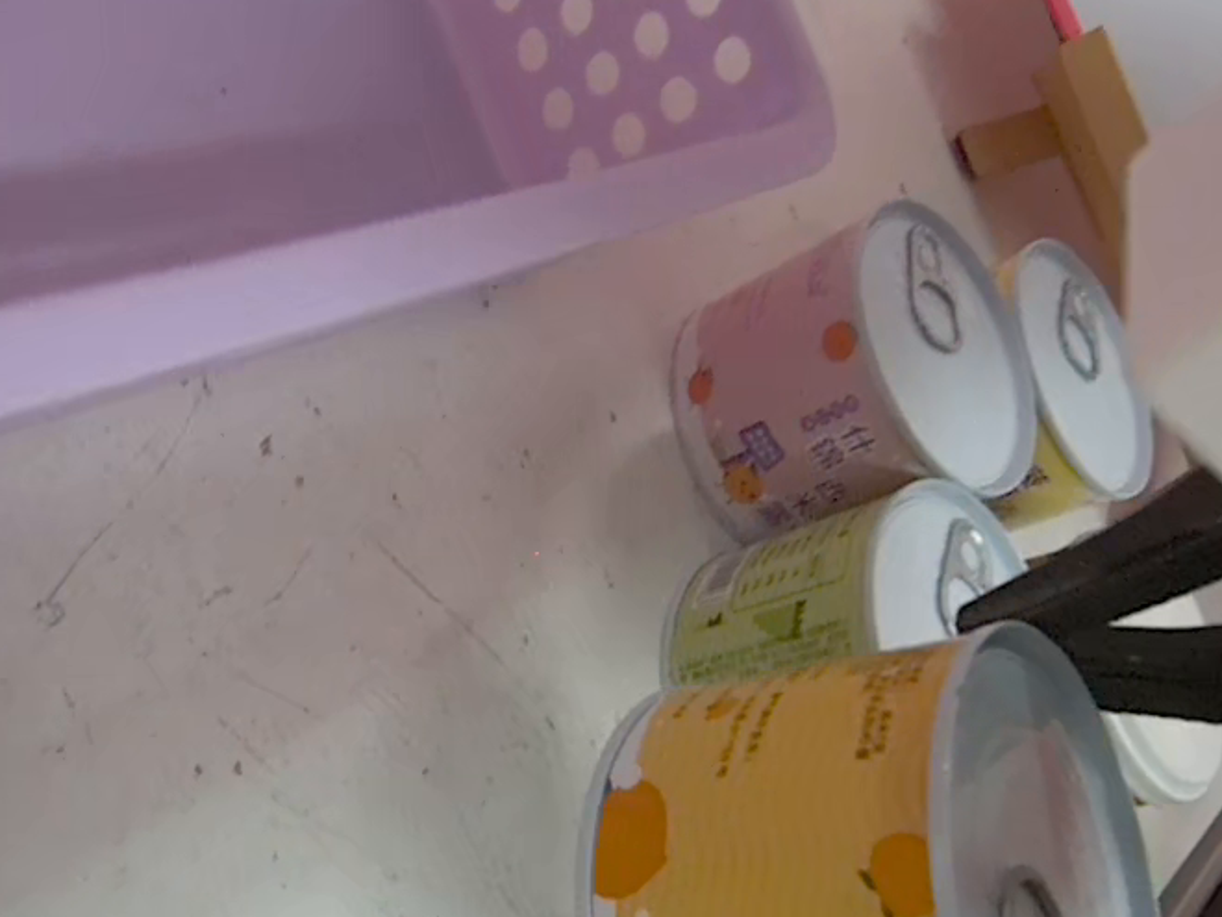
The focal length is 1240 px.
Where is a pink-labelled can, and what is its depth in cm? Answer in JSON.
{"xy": [845, 378], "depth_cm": 29.3}
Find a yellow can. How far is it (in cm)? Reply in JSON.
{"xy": [871, 912], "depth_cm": 17.8}
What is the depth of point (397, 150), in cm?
28.9
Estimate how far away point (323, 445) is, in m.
0.26
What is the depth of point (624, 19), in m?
0.29
